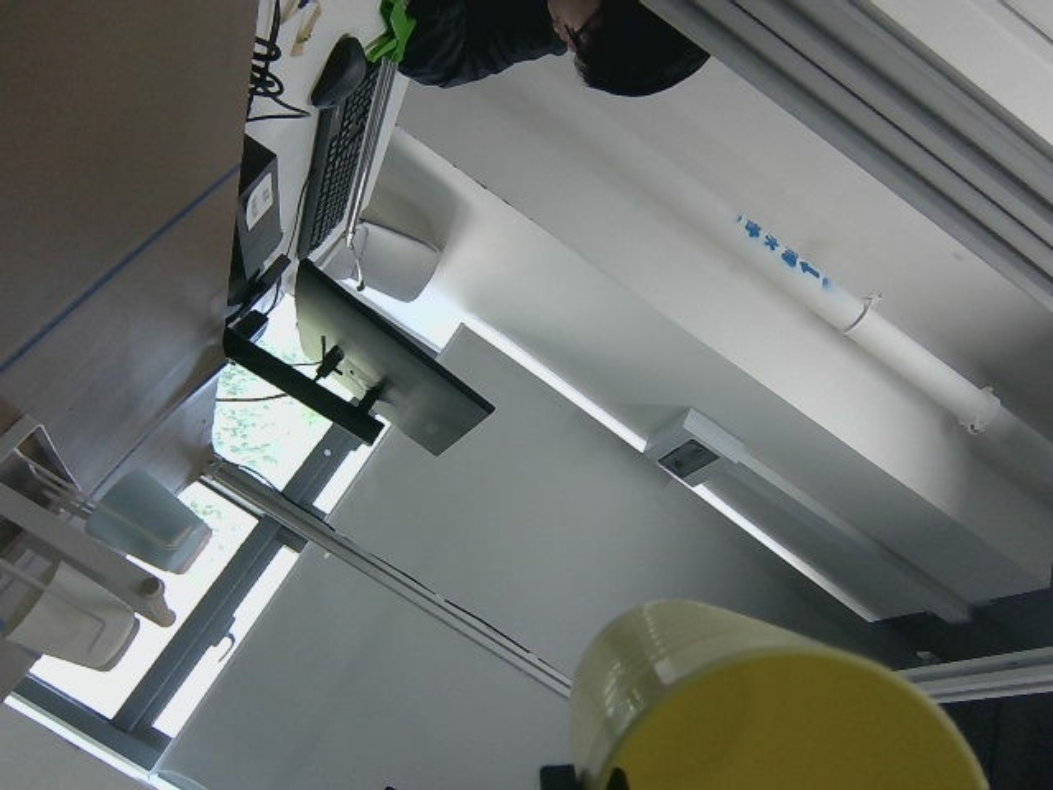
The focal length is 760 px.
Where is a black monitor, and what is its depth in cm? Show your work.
Pixel: (392, 377)
Endpoints: (295, 299), (464, 432)
Size in the image = √((464 - 295)² + (432 - 299)²) = 215 px
Physical size ≈ 31.2 cm
Distance = focal length · physical size / size in the image = 760 · 31.2 / 215 = 110.3 cm
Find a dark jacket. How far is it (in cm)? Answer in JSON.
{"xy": [466, 40], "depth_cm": 127.8}
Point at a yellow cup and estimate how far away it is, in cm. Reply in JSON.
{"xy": [678, 711], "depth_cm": 23.1}
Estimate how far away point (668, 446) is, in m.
2.78
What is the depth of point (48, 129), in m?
0.44
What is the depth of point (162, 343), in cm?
81.7
